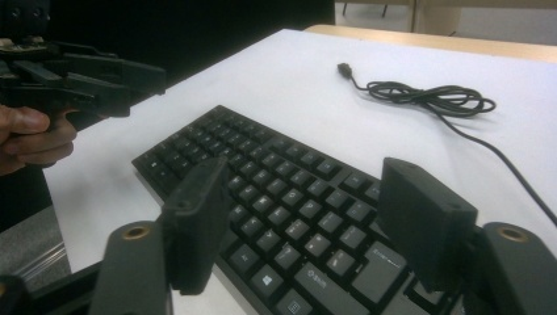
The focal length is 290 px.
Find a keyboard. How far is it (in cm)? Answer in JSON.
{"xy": [310, 260], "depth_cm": 18.6}
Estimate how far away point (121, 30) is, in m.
0.605
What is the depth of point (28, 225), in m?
1.268
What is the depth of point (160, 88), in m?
0.274
